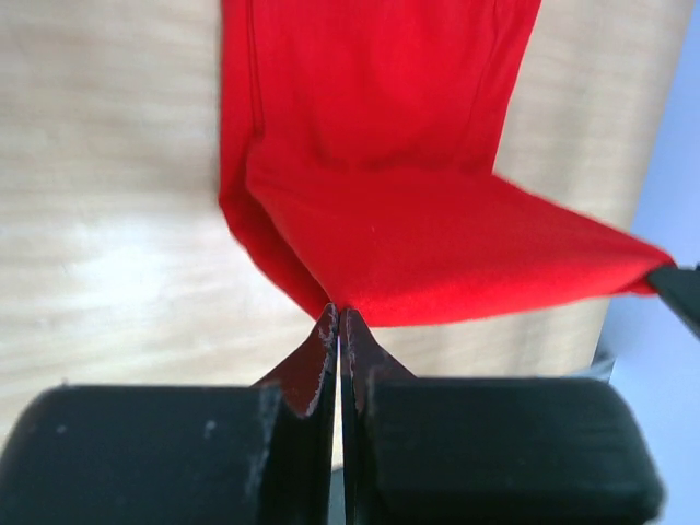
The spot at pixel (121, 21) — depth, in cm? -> 24.0 centimeters
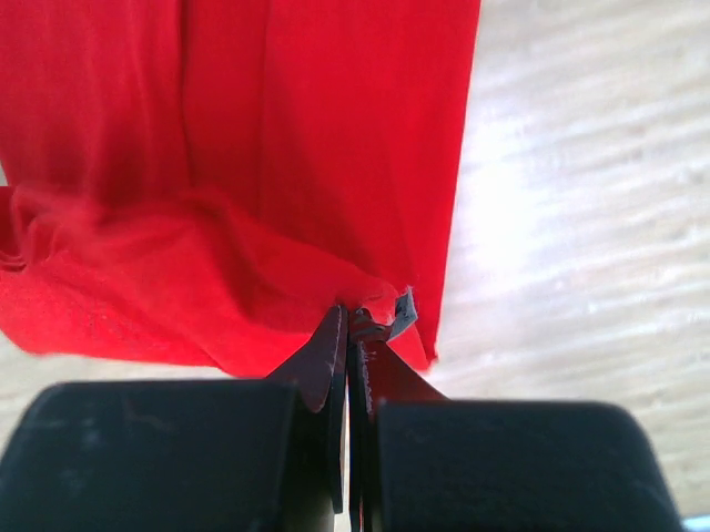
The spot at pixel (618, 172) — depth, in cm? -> 23.4 centimeters
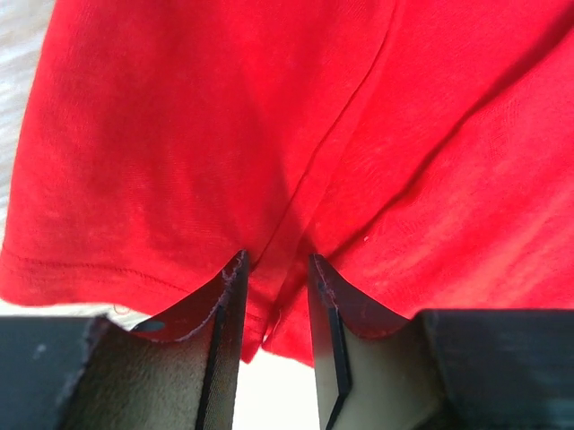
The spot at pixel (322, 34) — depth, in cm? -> 11.2 centimeters
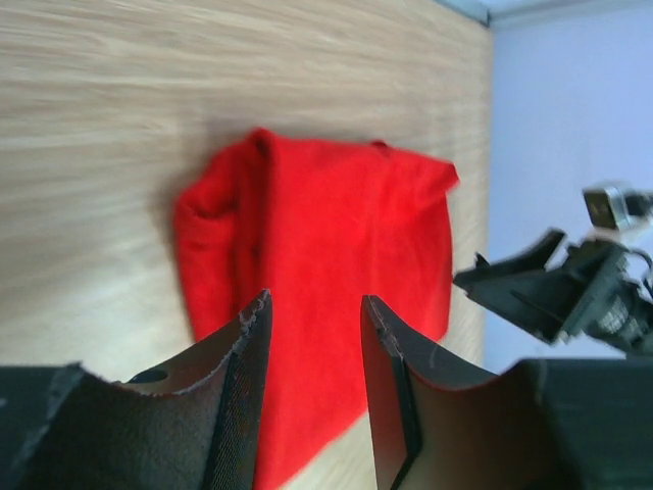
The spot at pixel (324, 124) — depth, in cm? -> 27.8 centimeters
